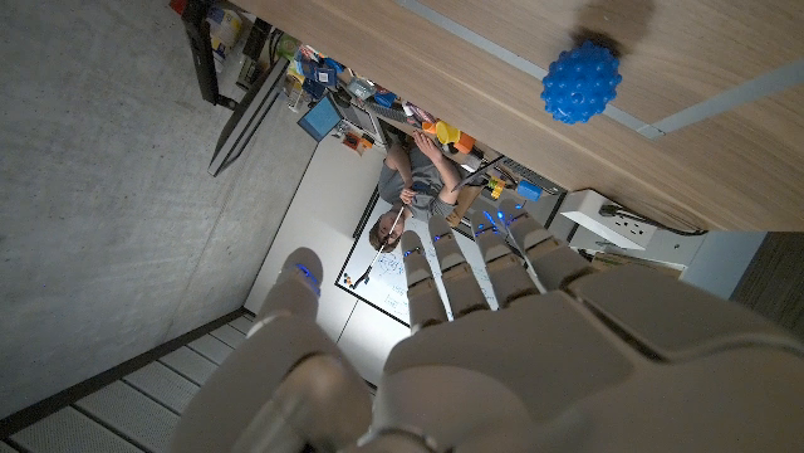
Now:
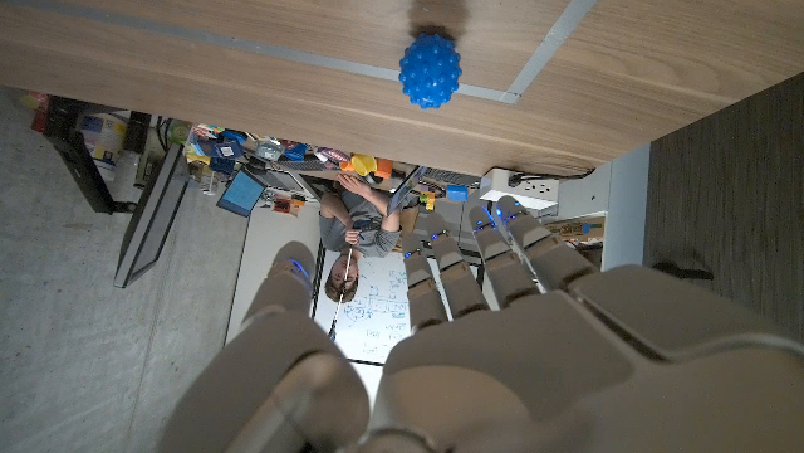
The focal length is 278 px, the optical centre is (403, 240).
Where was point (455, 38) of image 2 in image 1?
[622, 55]
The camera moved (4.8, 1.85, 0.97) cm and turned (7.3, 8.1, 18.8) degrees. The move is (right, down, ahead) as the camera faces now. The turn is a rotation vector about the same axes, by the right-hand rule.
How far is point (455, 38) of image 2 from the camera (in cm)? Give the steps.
Same point in image 1: (622, 55)
Lens distortion: small, but non-square pixels can throw off triangulation
Depth ~ 25.8 cm
